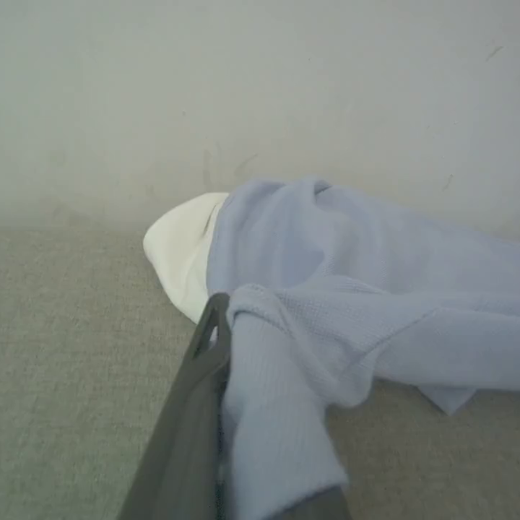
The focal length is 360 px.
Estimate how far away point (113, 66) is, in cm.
31.4
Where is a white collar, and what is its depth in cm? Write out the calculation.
Location: (179, 248)
Opposite edges: (142, 244), (207, 257)
Span in pixels = √((207 − 142)² + (257 − 244)²) = 66 px
Actual span ≈ 4.2 cm
Distance from the camera = focal length × actual span ÷ span in pixels = 360 × 4.2 ÷ 66 = 22.9 cm
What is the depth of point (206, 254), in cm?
21.5
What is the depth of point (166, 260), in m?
0.21
